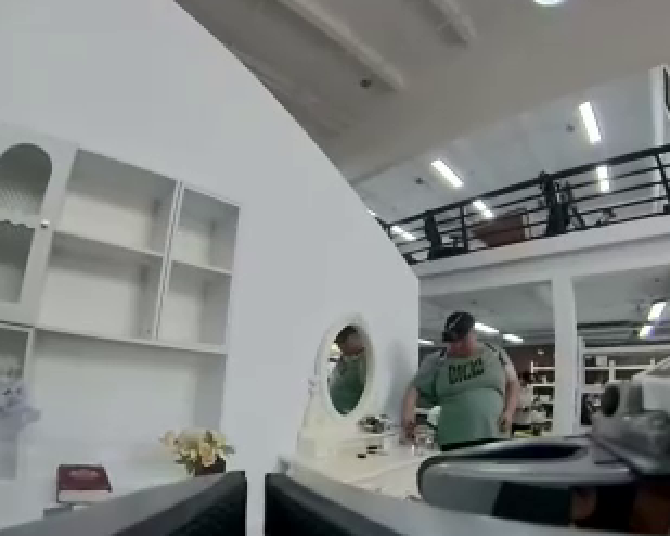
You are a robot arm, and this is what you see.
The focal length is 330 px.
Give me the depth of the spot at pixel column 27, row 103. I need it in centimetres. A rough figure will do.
Approx. 94 centimetres.
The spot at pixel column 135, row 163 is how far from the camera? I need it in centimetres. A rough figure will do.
Approx. 107 centimetres.
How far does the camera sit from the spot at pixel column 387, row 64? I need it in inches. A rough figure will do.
Approx. 222 inches.
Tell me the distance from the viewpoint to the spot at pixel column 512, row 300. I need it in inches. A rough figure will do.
Approx. 187 inches.
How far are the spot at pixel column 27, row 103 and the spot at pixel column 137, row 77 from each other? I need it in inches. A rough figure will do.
Approx. 22 inches.
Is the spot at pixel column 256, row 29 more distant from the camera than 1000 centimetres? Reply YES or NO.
NO.
